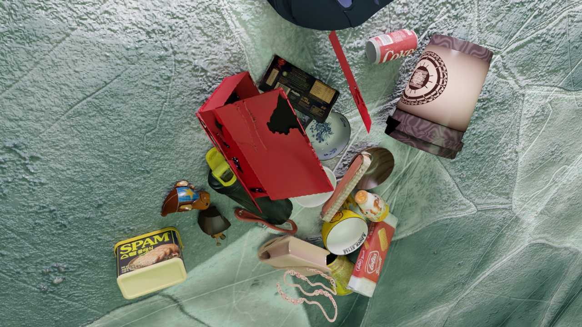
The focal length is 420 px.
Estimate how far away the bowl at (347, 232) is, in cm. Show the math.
Endpoints: (321, 232), (367, 232)
Actual size: about 11.7 cm
Apparent size = 367 - 321 = 46 px
Depth = focal length * actual size / apparent size = 420 * 11.7 / 46 = 106.8 cm
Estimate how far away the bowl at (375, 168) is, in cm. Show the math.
Endpoints: (348, 166), (394, 166)
Actual size: about 10.9 cm
Apparent size = 394 - 348 = 46 px
Depth = focal length * actual size / apparent size = 420 * 10.9 / 46 = 99.5 cm
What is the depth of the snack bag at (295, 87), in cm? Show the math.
Endpoints: (266, 70), (332, 107)
Actual size: about 14.9 cm
Apparent size = sqrt((332 - 266)^2 + (107 - 70)^2) = 76 px
Depth = focal length * actual size / apparent size = 420 * 14.9 / 76 = 82.3 cm
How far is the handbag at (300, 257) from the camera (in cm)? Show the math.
Endpoints: (258, 254), (336, 292)
Actual size: about 20.4 cm
Apparent size = sqrt((336 - 258)^2 + (292 - 254)^2) = 87 px
Depth = focal length * actual size / apparent size = 420 * 20.4 / 87 = 98.5 cm
